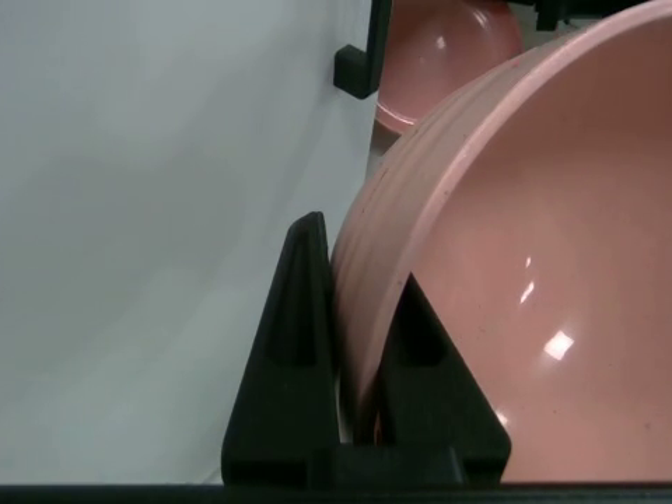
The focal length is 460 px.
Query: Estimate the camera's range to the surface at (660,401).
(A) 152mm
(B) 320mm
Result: (A) 152mm
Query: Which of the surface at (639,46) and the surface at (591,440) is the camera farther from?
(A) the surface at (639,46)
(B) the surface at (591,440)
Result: (B) the surface at (591,440)
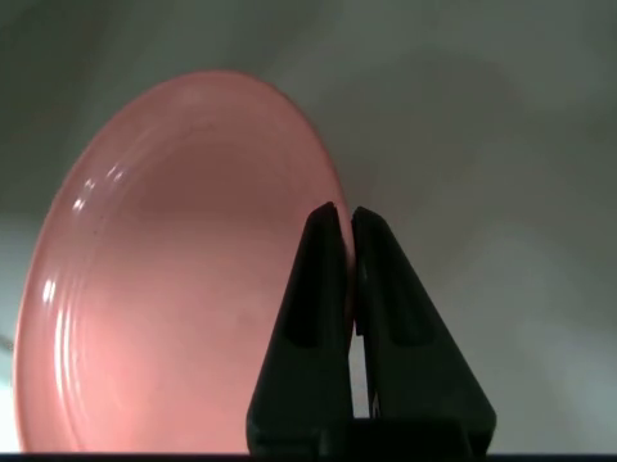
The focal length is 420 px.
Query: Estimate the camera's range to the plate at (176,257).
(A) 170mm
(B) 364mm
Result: (A) 170mm
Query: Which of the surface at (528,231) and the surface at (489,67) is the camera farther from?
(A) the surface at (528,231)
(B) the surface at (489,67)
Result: (B) the surface at (489,67)
